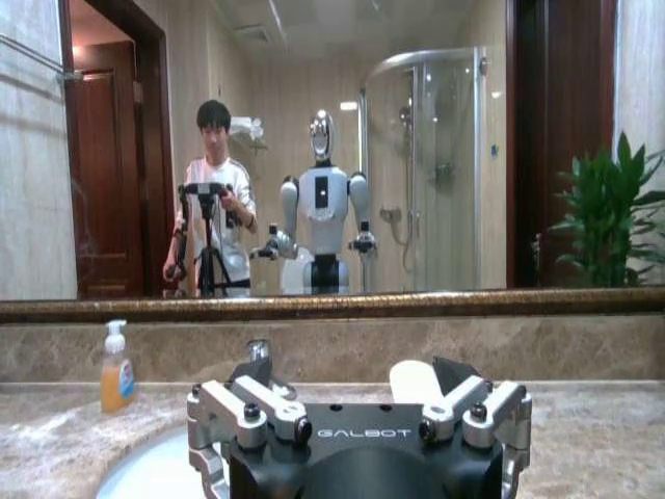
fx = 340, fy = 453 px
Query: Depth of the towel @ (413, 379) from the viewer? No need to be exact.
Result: I'd estimate 69 cm.
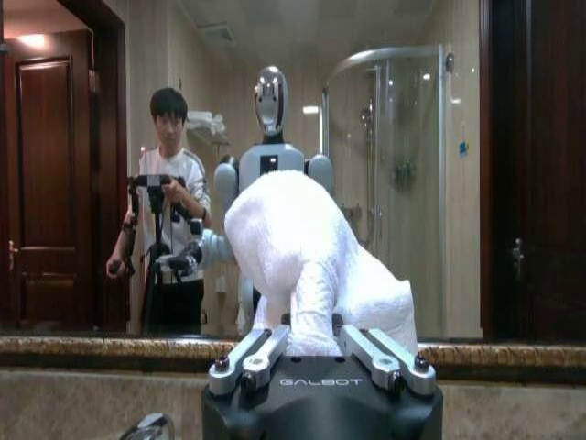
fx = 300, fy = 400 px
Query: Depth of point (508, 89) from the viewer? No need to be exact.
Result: I'd estimate 151 cm.
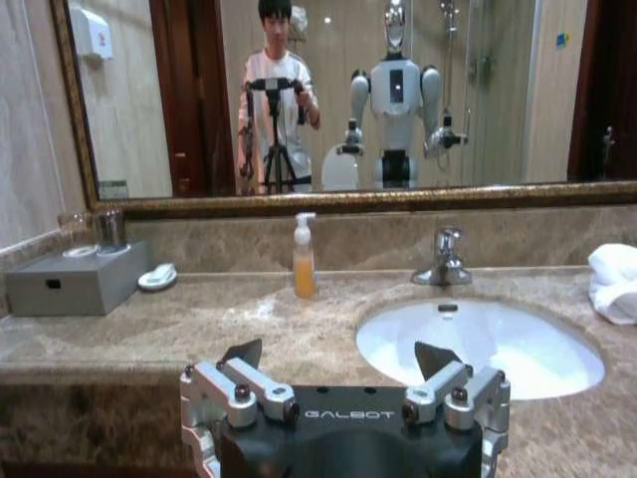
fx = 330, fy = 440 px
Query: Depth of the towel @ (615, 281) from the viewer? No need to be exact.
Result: I'd estimate 65 cm.
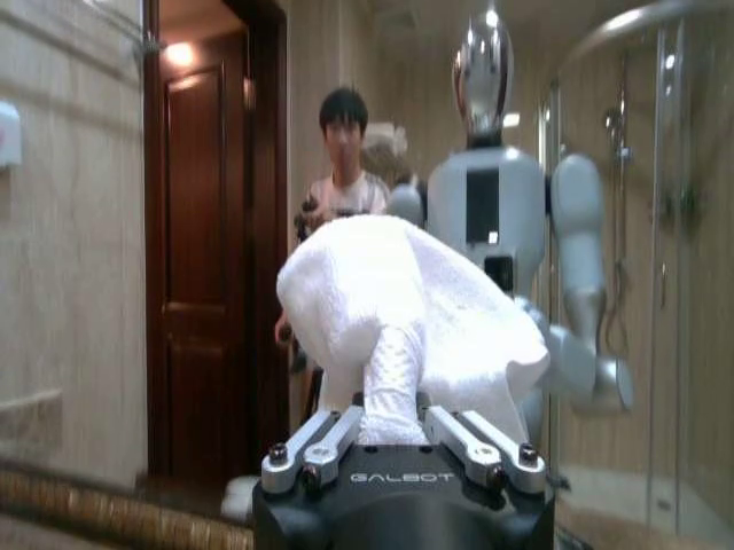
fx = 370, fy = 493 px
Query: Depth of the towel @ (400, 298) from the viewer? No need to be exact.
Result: I'd estimate 20 cm.
